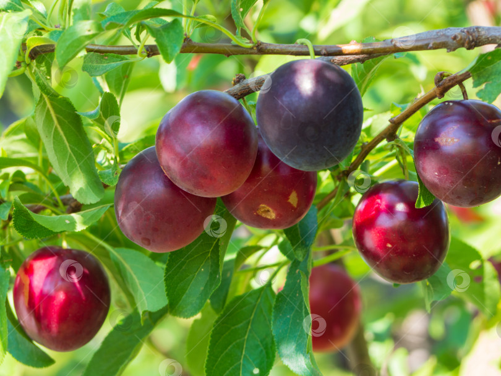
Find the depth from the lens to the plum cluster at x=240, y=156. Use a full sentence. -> Judging by eye, the plum cluster at x=240, y=156 is 0.259 meters from the camera.
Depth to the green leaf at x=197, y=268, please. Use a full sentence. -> Along the camera's viewing axis, the green leaf at x=197, y=268 is 0.300 meters out.
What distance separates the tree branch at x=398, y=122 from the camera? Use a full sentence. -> From the lens, the tree branch at x=398, y=122 is about 0.272 meters away.
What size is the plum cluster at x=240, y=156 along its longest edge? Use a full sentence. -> End to end, the plum cluster at x=240, y=156 spans about 0.093 meters.
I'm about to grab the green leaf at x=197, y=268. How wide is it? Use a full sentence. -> The green leaf at x=197, y=268 measures 0.022 meters across.
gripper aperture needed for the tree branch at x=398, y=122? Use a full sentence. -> The tree branch at x=398, y=122 is approximately 0.004 meters in width.
